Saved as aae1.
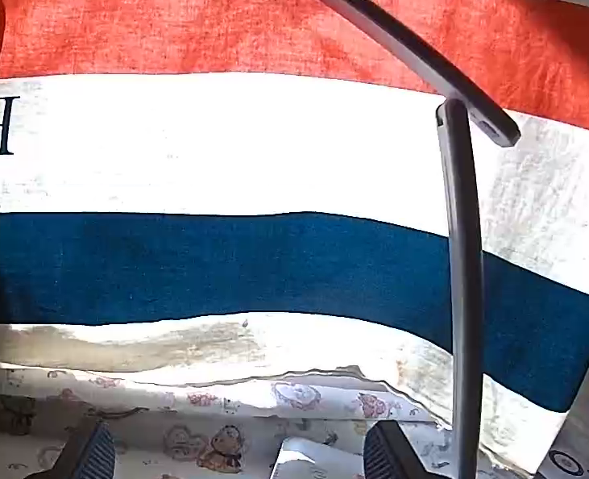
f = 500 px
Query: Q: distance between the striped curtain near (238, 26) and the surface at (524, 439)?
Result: 0.270 m
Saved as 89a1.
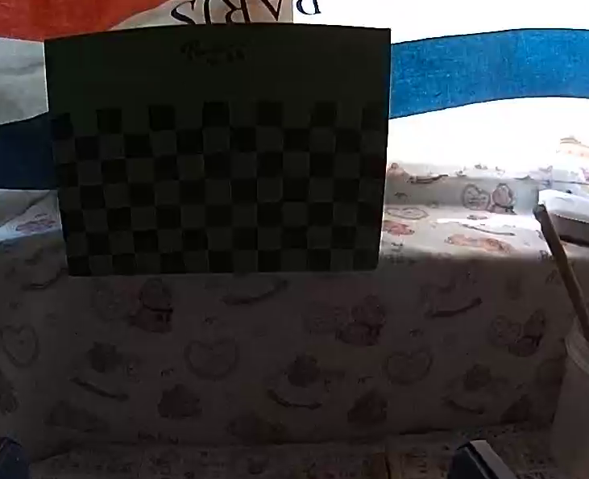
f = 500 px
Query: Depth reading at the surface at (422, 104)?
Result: 0.392 m
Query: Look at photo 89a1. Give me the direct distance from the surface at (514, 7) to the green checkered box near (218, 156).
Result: 0.303 m
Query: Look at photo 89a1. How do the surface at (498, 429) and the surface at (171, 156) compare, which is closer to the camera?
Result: The surface at (171, 156)
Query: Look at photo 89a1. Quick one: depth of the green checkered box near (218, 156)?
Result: 0.243 m
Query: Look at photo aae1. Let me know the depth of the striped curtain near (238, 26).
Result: 0.245 m
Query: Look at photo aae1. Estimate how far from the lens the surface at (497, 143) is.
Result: 0.228 m
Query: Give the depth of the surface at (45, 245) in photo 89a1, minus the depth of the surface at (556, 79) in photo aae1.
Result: 0.068 m
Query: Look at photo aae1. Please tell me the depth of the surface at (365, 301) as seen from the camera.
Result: 0.301 m
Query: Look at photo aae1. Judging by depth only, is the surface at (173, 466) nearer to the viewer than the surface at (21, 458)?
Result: No
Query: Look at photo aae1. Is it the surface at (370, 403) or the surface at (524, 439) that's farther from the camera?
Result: The surface at (370, 403)
